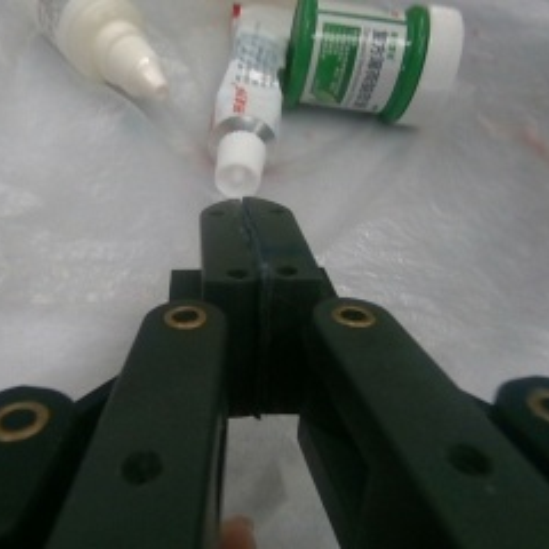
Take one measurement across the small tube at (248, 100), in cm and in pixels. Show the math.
Physical size ~ 2.2 cm
Edge pixels: (215, 96), (279, 105)
Size in the image = sqrt((279 - 215)**2 + (105 - 96)**2) = 65 px
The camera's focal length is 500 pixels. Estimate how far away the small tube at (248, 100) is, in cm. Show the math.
Distance from the camera = focal length * physical size / size in the image = 500 * 2.2 / 65 = 16.9 cm
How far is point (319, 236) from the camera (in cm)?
15.2
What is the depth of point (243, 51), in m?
0.185
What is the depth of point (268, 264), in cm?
9.1
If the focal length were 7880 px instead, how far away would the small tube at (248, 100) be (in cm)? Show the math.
Distance from the camera = focal length * physical size / size in the image = 7880 * 2.2 / 65 = 266.7 cm
